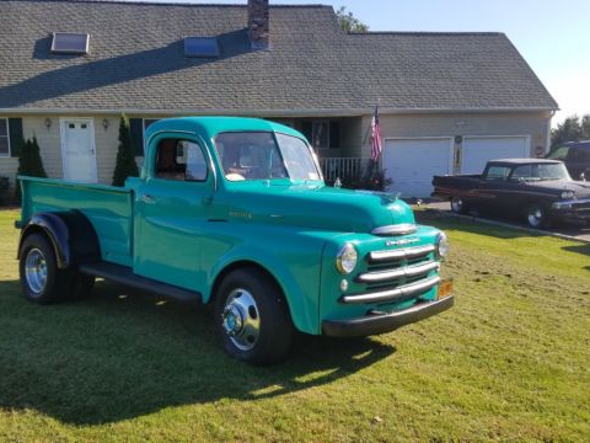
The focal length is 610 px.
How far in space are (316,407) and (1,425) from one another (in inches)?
82.5

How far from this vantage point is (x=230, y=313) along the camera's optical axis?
5.09 meters

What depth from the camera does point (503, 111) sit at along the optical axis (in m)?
21.8

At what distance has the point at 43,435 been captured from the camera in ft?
12.4

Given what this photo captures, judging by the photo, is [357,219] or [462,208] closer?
[357,219]

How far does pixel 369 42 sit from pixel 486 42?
4928 millimetres

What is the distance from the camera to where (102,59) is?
19974 mm

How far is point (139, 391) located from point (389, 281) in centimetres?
208

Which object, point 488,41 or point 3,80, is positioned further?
point 488,41

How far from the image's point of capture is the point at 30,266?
708 centimetres

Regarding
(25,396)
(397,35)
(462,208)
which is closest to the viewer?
(25,396)

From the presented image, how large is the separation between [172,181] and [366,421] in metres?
2.95

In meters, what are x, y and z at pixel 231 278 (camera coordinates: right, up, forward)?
(-0.53, -0.48, 5.08)

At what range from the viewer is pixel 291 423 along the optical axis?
13.3 feet

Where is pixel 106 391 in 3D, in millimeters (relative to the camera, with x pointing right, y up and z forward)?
(-1387, -1252, 4429)

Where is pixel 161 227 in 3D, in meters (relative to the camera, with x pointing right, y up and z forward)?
(-1.29, -0.05, 5.85)

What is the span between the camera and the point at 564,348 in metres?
5.67

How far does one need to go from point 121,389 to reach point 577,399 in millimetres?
3351

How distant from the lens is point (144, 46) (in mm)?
20989

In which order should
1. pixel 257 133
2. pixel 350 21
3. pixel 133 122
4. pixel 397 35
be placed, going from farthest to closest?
pixel 350 21
pixel 397 35
pixel 133 122
pixel 257 133

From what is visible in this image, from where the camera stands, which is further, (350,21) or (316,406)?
(350,21)

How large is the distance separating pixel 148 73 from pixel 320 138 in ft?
21.5

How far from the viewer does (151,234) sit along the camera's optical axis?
5981mm
